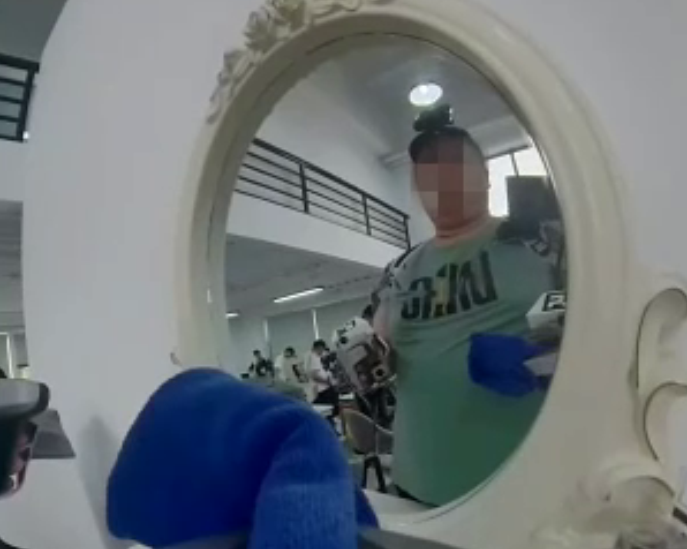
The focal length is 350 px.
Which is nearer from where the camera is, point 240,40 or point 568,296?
point 568,296

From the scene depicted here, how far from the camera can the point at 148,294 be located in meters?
0.632

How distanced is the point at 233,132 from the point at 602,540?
0.611 meters

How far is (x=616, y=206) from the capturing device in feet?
0.725

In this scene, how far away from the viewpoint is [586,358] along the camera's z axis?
0.735 ft

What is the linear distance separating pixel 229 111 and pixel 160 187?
0.825 feet

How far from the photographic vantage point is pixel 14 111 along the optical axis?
1981 millimetres

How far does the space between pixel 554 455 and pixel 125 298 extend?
2.645ft

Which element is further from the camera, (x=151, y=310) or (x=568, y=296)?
(x=151, y=310)

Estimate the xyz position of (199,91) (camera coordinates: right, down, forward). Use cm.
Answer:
(-23.9, -32.8, 56.8)

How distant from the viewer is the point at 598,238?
226 millimetres

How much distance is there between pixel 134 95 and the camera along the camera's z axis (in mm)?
737

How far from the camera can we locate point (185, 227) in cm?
49.9

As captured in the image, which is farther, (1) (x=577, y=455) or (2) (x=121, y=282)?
(2) (x=121, y=282)

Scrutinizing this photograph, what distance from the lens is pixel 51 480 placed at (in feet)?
1.709

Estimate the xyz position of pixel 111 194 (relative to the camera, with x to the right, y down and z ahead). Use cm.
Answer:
(-56.0, -22.0, 77.0)

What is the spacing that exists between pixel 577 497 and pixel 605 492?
0.022 meters
